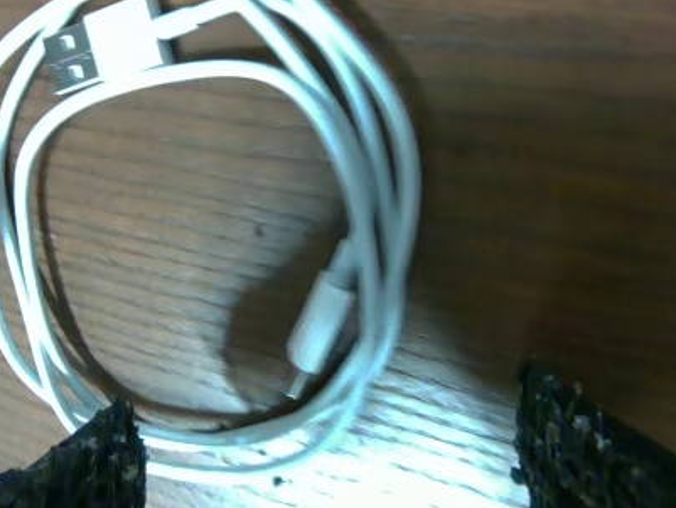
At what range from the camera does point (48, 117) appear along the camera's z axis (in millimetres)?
113

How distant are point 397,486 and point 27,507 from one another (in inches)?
2.65

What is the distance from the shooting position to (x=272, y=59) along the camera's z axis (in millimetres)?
101

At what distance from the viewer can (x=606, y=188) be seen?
0.088 metres

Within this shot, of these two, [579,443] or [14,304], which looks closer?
[579,443]

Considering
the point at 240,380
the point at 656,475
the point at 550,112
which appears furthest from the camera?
the point at 240,380

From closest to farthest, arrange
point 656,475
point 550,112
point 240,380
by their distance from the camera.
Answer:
point 656,475, point 550,112, point 240,380

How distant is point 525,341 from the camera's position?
9.6 cm

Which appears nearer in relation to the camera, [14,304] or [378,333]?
[378,333]

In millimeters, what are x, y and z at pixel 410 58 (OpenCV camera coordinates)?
(12, -34, 94)

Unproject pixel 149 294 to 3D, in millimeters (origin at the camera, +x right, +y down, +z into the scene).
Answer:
(-41, 9, 118)

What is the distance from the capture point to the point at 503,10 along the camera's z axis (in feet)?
0.290

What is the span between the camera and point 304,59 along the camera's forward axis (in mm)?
97

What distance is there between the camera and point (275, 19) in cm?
9.7

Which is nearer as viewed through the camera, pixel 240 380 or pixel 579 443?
pixel 579 443

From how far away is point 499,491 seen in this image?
102mm

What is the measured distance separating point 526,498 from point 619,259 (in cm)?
4.0

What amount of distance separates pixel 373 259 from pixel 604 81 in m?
0.047

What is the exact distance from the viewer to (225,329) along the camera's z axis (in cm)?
11.3

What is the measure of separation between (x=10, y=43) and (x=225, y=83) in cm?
5.1

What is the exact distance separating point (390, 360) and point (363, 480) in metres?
0.026

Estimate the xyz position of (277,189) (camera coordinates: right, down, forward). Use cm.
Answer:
(-1.2, -1.2, 10.5)

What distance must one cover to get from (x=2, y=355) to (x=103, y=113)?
0.069 m
